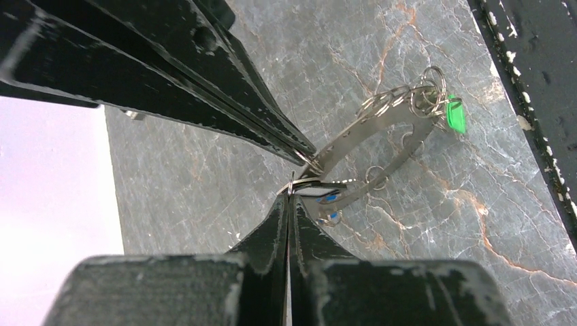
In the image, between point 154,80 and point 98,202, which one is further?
point 98,202

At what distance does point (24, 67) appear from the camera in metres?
0.073

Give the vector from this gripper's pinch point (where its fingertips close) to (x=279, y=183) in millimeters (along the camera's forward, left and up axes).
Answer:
(205, 14, -5)

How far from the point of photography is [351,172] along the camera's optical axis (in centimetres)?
29.7

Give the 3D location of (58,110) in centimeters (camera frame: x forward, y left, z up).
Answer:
(63.2, 50.8, 11.6)

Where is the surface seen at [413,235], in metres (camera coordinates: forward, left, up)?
(0.260, -0.107, -0.063)

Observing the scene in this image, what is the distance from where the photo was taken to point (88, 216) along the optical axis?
24.07 inches

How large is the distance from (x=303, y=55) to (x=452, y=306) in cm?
33.4

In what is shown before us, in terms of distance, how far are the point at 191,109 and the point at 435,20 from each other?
9.22 inches

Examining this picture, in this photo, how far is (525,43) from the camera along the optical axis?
212 mm

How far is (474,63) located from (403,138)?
7.9 cm

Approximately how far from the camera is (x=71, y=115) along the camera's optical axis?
2.129 feet

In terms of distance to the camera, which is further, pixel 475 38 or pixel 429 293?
pixel 475 38

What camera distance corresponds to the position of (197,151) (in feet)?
1.497

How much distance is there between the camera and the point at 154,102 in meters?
0.103

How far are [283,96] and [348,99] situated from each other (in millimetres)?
87

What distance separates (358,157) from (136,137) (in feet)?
1.568

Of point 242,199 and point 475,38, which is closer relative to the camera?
point 475,38

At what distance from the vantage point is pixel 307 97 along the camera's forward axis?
1.083 feet

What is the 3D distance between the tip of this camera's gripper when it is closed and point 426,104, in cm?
10.2

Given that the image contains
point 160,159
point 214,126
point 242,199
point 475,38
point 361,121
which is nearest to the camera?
point 214,126

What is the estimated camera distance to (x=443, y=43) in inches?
9.65

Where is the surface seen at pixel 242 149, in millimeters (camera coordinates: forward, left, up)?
(394, 68, 20)

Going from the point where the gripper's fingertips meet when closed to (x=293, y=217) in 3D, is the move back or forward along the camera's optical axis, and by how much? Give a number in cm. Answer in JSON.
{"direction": "back", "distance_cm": 4.0}

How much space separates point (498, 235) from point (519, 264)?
24 millimetres

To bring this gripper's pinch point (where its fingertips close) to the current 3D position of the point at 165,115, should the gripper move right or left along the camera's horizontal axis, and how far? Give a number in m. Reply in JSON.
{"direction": "left", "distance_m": 0.045}

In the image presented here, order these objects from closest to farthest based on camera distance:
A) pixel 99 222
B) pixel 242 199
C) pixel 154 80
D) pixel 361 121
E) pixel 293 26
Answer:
1. pixel 154 80
2. pixel 361 121
3. pixel 293 26
4. pixel 242 199
5. pixel 99 222
